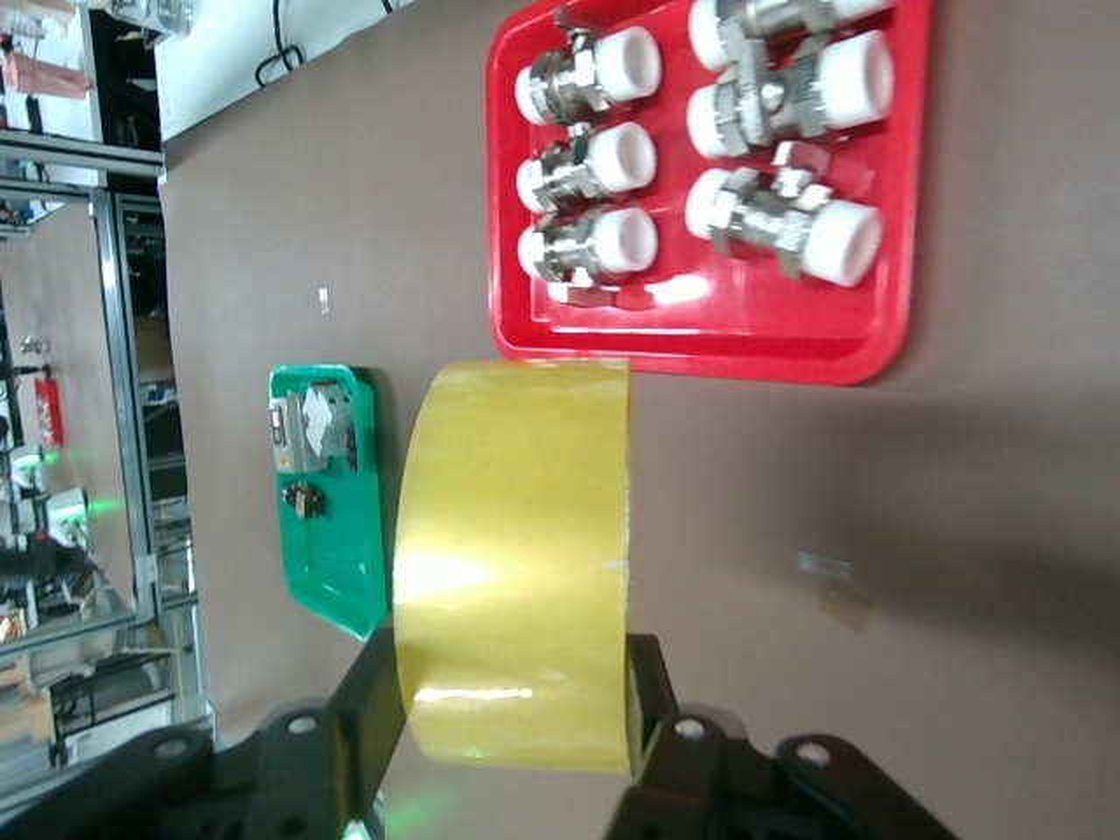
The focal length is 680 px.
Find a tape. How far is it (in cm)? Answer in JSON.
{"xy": [517, 545], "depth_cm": 14.0}
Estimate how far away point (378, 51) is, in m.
0.70
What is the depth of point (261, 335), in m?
1.02
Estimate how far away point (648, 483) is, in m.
0.50
